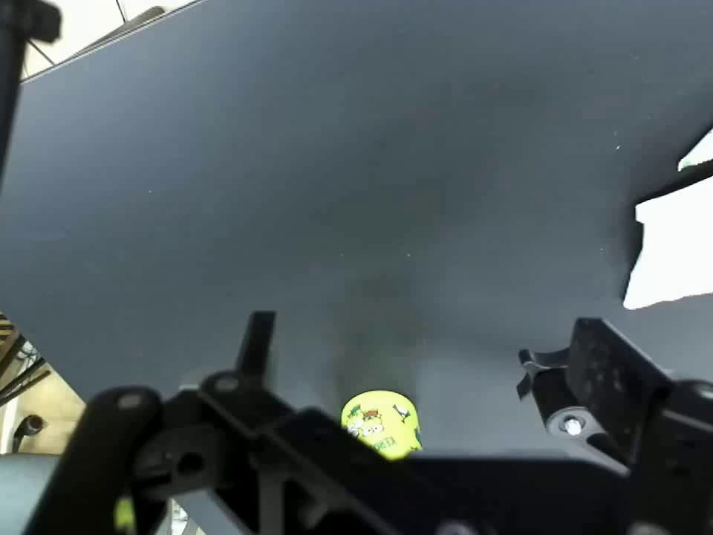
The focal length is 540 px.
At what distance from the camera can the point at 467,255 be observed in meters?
0.505

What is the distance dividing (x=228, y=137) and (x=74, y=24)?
0.943 meters

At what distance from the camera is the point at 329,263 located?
507 mm

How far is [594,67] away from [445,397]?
36.0 cm

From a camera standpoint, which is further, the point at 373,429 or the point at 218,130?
the point at 373,429

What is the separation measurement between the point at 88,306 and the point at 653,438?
53.7cm

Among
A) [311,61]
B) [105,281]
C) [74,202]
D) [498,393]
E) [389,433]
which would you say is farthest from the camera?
[498,393]

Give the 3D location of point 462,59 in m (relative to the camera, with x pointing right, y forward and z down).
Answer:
(0.077, 0.408, -0.154)

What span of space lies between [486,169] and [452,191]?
32mm

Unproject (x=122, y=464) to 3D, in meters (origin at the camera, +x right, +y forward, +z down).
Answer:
(-0.039, 0.088, 0.033)

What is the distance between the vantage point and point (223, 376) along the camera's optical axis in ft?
0.373

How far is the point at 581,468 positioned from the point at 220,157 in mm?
399

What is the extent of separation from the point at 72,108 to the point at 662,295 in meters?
0.548

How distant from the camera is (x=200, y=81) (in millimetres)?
411

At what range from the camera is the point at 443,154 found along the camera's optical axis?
44.9cm

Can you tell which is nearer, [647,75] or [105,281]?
[647,75]

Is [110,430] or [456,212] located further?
[456,212]

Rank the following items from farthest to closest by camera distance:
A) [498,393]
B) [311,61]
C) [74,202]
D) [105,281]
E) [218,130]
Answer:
[498,393], [105,281], [74,202], [218,130], [311,61]

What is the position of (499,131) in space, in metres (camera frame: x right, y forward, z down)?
(0.112, 0.439, -0.108)

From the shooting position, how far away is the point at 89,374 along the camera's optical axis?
582mm

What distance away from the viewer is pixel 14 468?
1223 millimetres

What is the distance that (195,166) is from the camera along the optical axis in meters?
0.449

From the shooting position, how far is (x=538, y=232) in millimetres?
493
